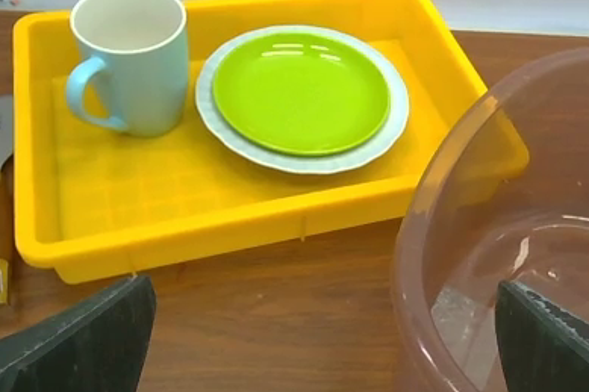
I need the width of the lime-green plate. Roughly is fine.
6 in.

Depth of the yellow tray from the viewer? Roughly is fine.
18 in.

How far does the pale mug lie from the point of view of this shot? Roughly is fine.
18 in.

